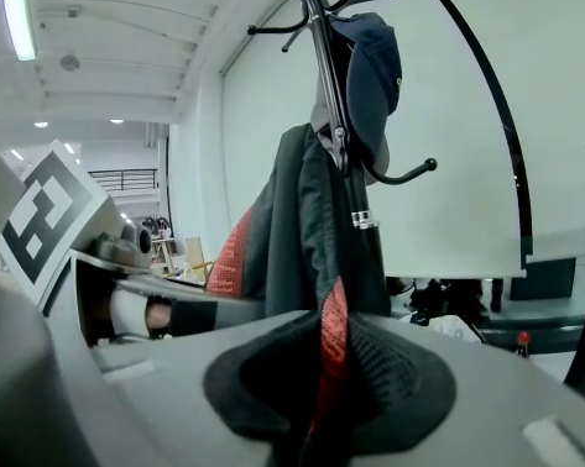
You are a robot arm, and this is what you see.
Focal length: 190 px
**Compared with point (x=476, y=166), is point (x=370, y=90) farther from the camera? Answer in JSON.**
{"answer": false}

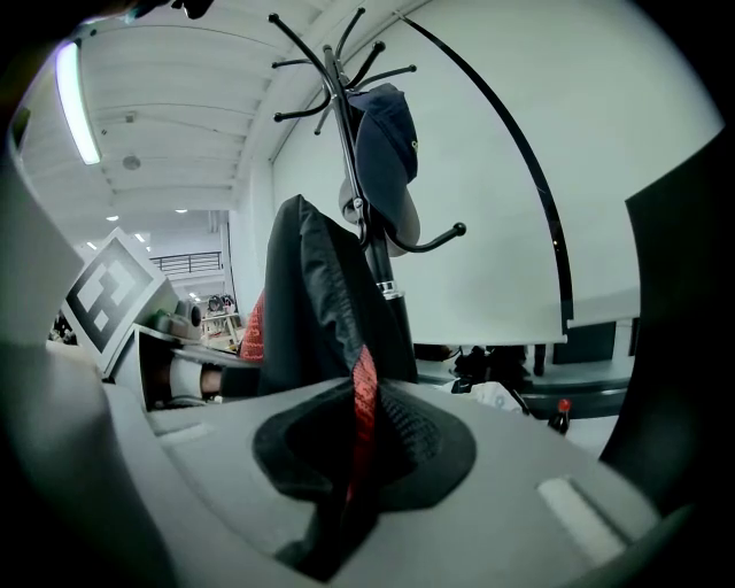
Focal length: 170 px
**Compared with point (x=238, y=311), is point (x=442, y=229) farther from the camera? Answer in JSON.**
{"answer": false}

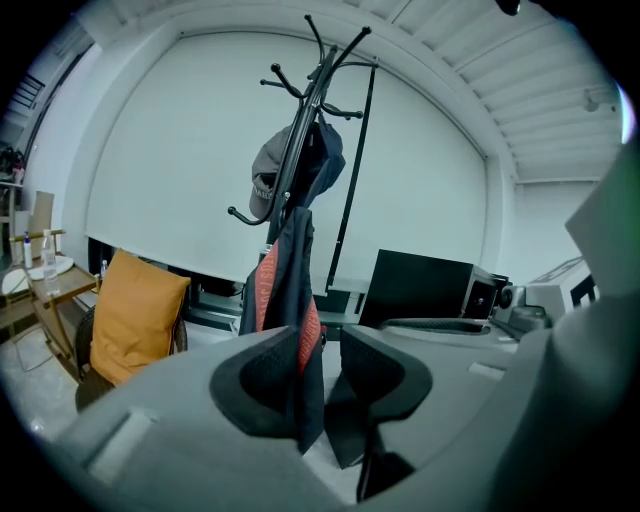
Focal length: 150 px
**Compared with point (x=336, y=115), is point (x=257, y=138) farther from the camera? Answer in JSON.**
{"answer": true}

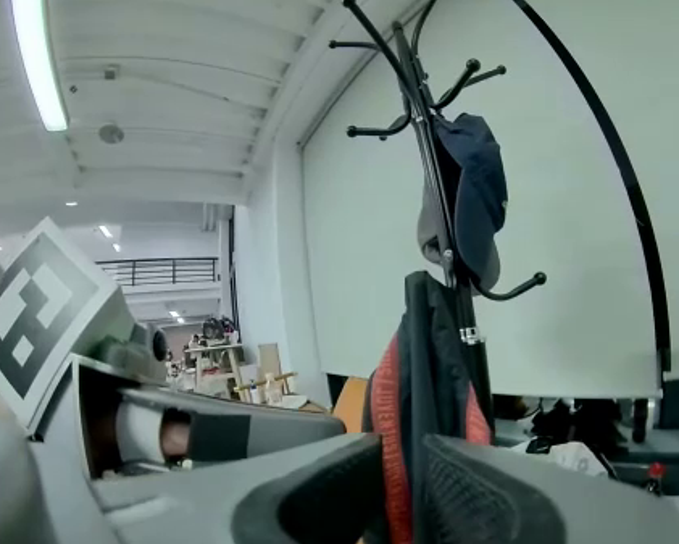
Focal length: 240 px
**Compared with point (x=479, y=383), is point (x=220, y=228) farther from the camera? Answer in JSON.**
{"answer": true}

